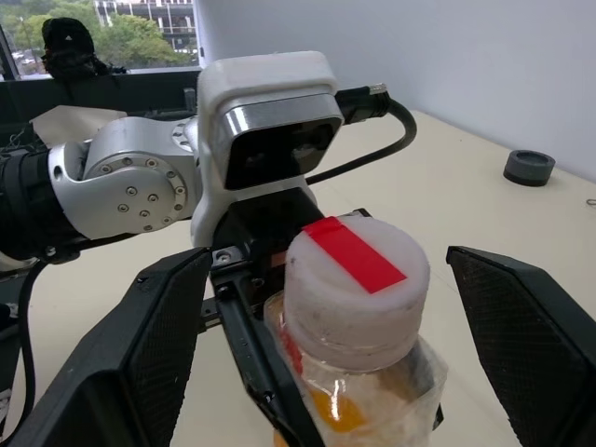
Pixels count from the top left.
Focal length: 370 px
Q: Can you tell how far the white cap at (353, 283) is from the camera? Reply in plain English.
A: The z-distance from the camera to the white cap at (353, 283) is 89 millimeters.
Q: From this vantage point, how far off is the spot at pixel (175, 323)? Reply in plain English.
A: The spot at pixel (175, 323) has a depth from the camera of 76 millimeters.
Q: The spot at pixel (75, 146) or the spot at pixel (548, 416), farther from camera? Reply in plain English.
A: Of the spot at pixel (75, 146) and the spot at pixel (548, 416), the one with the larger depth is the spot at pixel (75, 146).
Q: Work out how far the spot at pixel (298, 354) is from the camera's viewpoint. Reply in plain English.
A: The spot at pixel (298, 354) lies at roughly 100 millimeters from the camera.
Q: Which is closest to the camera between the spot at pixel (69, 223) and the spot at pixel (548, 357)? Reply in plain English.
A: For the spot at pixel (69, 223) versus the spot at pixel (548, 357), closer to the camera is the spot at pixel (548, 357).
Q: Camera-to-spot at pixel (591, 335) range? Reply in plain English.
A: The spot at pixel (591, 335) sits 62 millimeters from the camera.
